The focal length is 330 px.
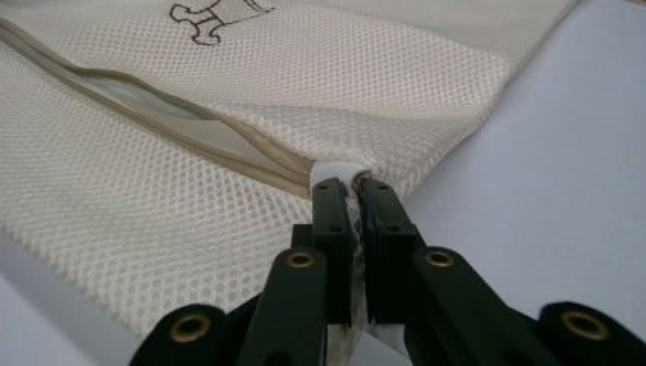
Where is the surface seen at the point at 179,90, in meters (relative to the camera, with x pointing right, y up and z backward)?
(-0.092, 0.059, -0.212)

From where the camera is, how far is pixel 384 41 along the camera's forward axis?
0.23 m

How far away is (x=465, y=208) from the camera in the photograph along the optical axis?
0.556ft

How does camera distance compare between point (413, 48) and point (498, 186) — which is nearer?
point (498, 186)

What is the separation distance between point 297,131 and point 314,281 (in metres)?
0.12

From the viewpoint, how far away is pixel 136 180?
0.17m

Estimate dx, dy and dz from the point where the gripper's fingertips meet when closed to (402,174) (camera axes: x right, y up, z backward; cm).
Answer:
(2.8, 1.0, -3.7)

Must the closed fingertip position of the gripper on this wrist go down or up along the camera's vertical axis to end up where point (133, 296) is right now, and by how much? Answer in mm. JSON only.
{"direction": "down", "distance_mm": 29}

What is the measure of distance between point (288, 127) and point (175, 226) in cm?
7.2

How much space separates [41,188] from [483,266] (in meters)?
0.22

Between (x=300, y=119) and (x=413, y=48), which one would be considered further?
(x=413, y=48)

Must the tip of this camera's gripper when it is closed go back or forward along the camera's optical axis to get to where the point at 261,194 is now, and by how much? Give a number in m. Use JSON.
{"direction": "forward", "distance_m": 0.047}

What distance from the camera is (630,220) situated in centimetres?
16.8

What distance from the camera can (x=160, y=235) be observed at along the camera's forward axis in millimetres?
138

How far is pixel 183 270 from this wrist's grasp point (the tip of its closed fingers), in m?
0.06

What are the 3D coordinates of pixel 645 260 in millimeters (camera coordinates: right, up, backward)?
(152, -36, -155)

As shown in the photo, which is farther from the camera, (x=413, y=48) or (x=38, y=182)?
(x=413, y=48)

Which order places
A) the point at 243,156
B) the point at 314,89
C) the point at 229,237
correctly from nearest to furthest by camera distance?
the point at 229,237 → the point at 243,156 → the point at 314,89

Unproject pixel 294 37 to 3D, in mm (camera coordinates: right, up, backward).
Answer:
(-21, 109, -248)

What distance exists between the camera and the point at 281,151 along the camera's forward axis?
170mm

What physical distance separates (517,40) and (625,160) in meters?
0.13

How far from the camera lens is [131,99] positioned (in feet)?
0.69

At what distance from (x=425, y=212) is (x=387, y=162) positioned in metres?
0.04

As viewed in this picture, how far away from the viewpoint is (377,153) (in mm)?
148

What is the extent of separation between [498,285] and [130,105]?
228mm

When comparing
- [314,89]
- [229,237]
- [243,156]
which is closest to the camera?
[229,237]

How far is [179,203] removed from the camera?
0.522 ft
